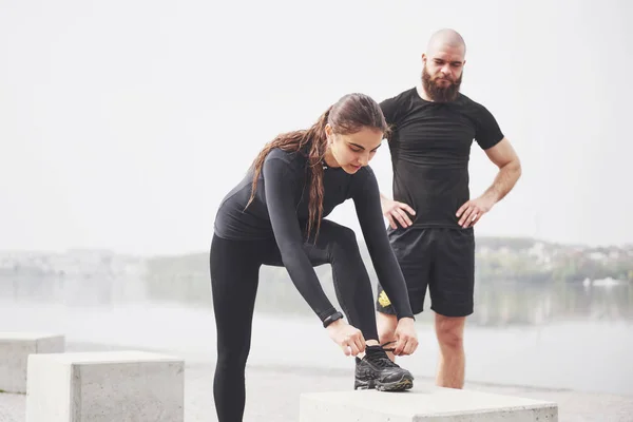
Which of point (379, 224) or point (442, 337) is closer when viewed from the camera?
point (379, 224)

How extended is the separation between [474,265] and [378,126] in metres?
1.34

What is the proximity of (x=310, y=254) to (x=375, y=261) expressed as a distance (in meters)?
0.18

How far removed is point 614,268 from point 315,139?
9657 millimetres

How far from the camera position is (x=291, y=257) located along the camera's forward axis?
2307 millimetres

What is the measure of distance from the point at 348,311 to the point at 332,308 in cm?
17

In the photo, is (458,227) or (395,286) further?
(458,227)

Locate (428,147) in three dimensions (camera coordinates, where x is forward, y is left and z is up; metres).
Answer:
(3.41, -0.40, 0.23)

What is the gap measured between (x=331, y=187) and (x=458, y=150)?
1.02 m

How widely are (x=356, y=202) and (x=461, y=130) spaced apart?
1007 millimetres

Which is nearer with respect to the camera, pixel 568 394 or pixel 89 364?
pixel 89 364

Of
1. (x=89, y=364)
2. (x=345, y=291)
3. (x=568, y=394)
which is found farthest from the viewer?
(x=568, y=394)

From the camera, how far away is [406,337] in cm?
234

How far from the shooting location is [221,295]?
274 cm

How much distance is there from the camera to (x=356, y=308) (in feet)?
7.96

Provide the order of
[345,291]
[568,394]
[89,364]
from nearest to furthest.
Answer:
[345,291] → [89,364] → [568,394]

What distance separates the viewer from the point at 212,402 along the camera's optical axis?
14.3 feet

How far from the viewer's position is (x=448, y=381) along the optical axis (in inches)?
137

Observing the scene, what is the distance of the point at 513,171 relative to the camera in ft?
12.0

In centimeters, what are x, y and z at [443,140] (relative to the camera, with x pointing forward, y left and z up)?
(341, -45, 25)

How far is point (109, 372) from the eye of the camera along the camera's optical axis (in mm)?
3258

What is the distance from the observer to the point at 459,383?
3479mm

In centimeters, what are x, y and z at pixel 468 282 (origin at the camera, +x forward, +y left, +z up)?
(348, -55, -26)
